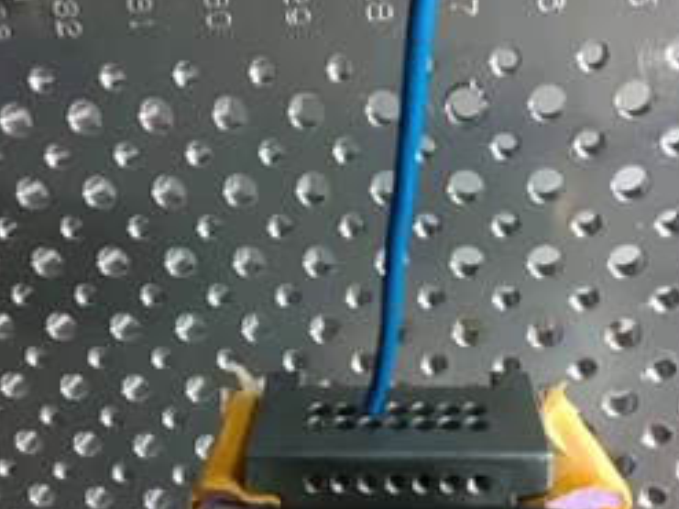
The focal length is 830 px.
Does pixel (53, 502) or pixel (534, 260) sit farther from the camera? pixel (53, 502)
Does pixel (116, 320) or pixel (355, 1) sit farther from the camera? pixel (116, 320)
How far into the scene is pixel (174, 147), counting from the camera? about 223 mm
